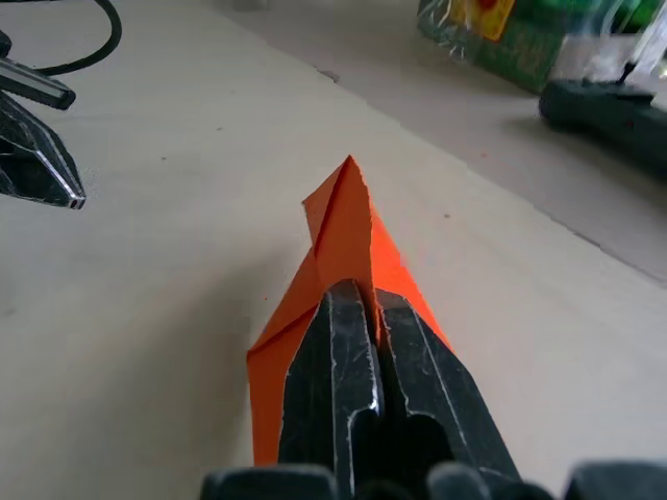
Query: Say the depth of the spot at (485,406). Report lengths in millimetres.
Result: Depth: 61 millimetres.
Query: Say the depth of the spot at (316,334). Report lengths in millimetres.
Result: About 72 millimetres.
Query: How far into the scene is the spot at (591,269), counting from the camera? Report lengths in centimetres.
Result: 20.8 centimetres from the camera.
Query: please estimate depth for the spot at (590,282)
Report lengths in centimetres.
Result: Approximately 20.1 centimetres.
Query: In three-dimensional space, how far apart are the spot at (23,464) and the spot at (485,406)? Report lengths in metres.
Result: Somewhere around 0.142 metres.
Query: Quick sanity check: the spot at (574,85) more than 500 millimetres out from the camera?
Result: No
